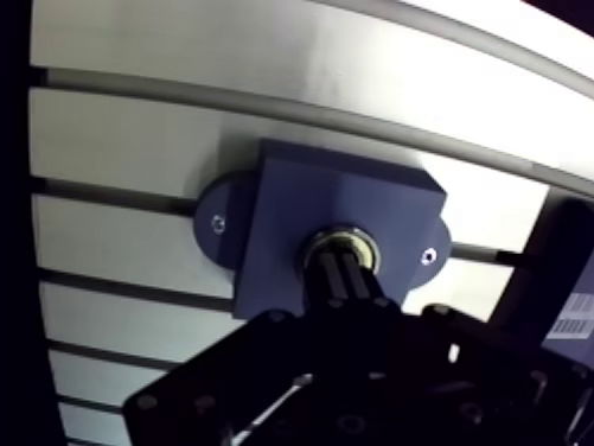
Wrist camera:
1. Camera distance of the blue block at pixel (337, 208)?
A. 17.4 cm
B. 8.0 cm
A
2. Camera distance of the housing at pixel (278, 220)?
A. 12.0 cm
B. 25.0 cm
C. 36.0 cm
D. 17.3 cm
D
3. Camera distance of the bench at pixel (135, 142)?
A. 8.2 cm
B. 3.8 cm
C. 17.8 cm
C
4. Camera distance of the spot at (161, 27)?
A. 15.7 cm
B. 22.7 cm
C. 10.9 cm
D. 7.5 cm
A
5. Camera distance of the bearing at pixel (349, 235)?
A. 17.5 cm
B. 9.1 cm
A
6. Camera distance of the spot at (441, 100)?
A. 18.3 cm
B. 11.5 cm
A
